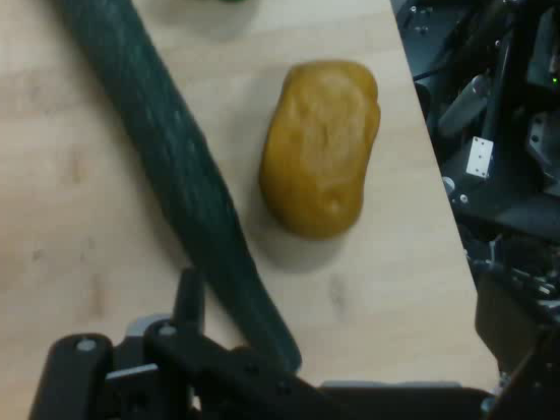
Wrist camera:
> In a horizontally flipped copy of this photo, which side would the potato be on compared with the cucumber, left or right?
left
> What sign is the cucumber's horizontal offset from centre if rightward counts as positive, negative or positive?
negative
> If this photo were rotated 180 degrees, which would then sit nearer the bottom edge, the cucumber or the potato?
the cucumber
